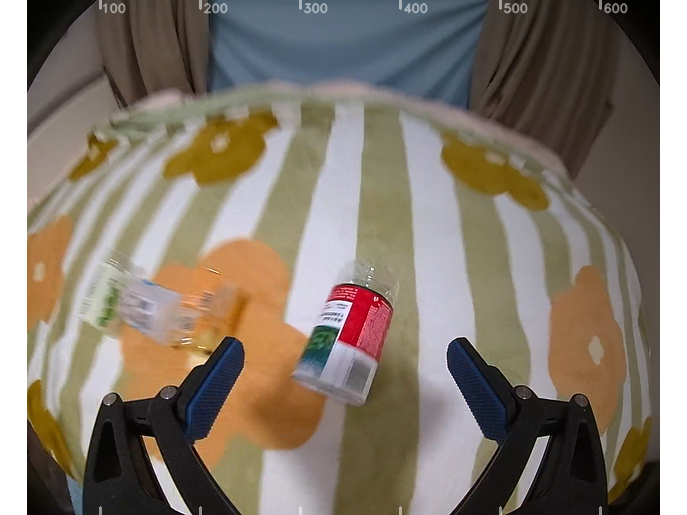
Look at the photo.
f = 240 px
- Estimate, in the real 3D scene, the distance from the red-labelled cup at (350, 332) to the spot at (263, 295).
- 10.9 cm
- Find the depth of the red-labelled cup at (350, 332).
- 16.2 cm
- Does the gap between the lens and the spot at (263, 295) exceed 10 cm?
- yep
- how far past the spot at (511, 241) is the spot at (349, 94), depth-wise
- 16.6 cm
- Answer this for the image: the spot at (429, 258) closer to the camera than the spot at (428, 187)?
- yep
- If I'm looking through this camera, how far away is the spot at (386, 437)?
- 16.5 cm
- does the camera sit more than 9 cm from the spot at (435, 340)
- yep
